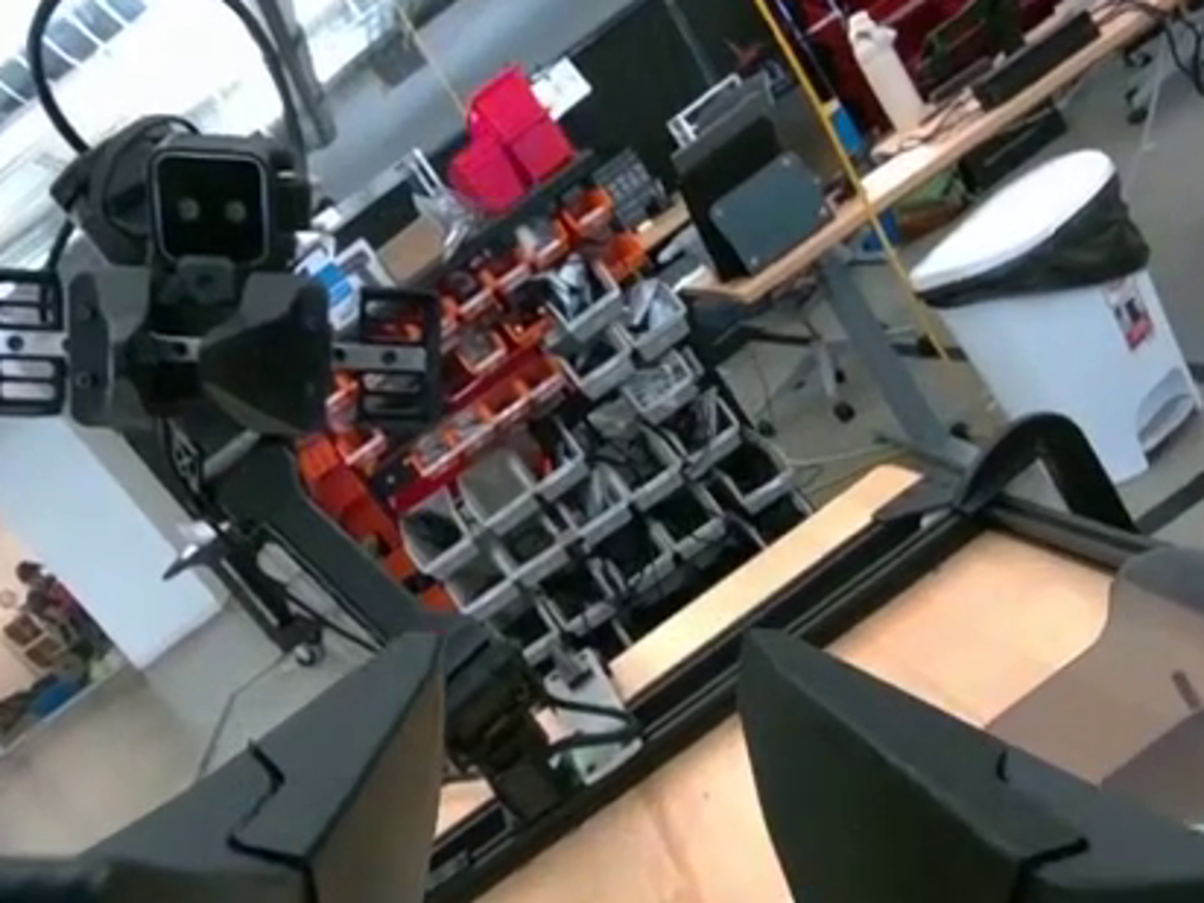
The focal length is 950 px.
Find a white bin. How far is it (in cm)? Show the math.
Position in the image: (1068, 340)
Edge pixels: (992, 196), (1167, 437)
Apparent size = √((1167 - 992)² + (437 - 196)²) = 298 px
Real size ≈ 65.5 cm
Depth = focal length × real size / apparent size = 950 × 65.5 / 298 = 208.8 cm
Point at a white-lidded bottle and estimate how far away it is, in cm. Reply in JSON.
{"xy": [875, 36], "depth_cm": 254.3}
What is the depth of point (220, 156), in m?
0.366
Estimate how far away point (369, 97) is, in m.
4.729
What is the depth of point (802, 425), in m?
3.505
